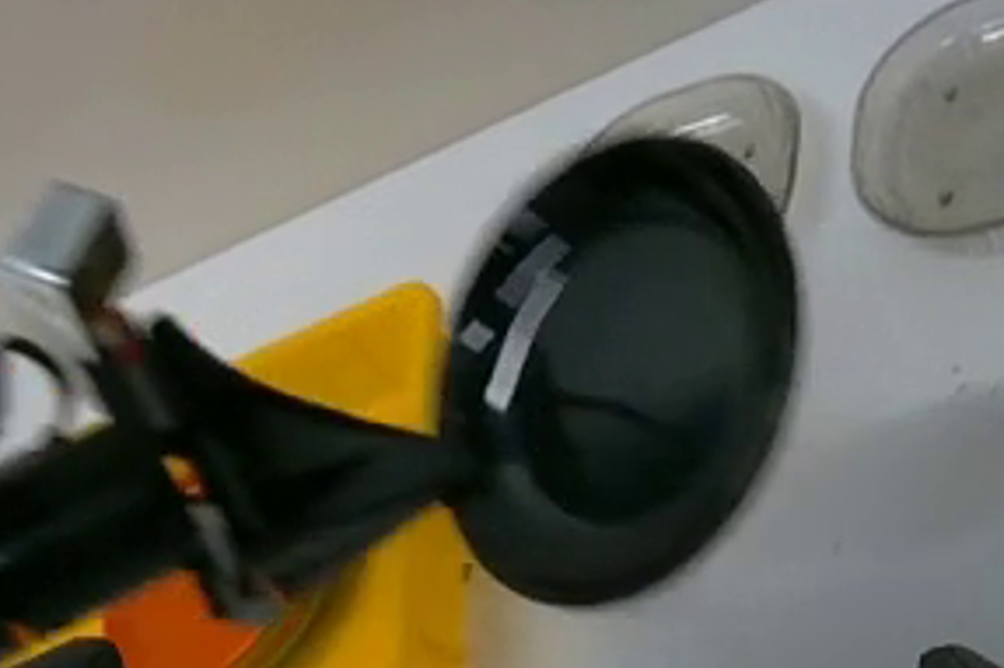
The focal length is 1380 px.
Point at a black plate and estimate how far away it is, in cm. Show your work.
Position in the image: (624, 340)
Edge pixels: (620, 145), (620, 596)
Span in pixels = 596 - 145 = 451 px
Actual span ~ 14.4 cm
Depth = focal length * actual span / span in pixels = 1380 * 14.4 / 451 = 44.1 cm
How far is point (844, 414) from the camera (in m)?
0.591
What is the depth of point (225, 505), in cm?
43.1
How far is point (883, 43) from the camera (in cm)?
68.9
